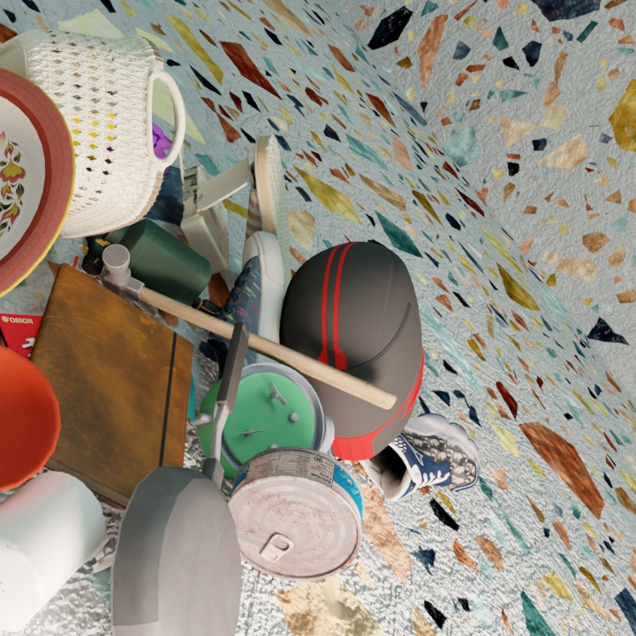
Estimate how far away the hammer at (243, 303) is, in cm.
98.6
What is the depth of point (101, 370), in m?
0.74
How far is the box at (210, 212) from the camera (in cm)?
106.8
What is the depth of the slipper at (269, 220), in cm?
107.8
